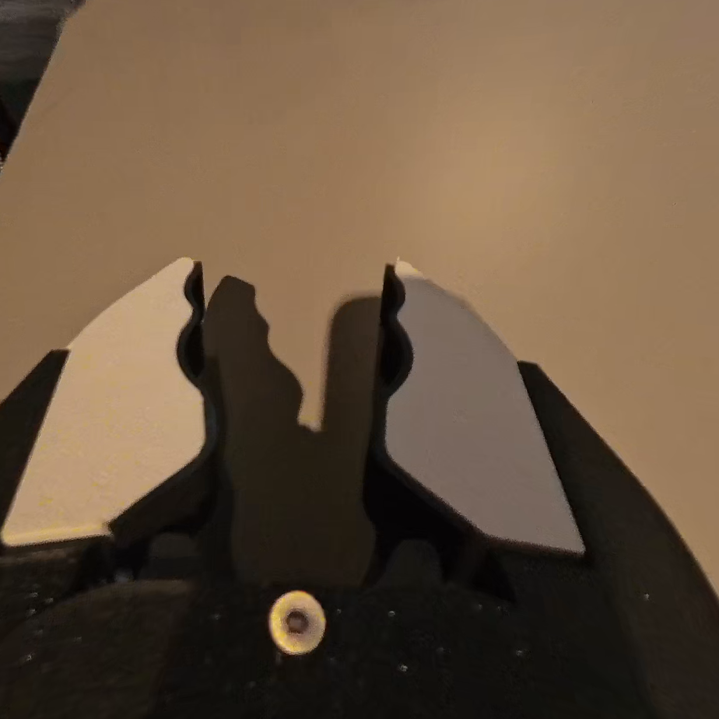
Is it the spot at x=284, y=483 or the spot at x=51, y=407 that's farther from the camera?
spot at x=284, y=483
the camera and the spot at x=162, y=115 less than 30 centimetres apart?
yes
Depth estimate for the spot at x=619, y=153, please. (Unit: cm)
16.5
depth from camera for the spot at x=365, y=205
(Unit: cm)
17.1
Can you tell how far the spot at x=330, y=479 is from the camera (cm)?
15.3
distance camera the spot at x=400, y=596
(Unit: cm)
5.8
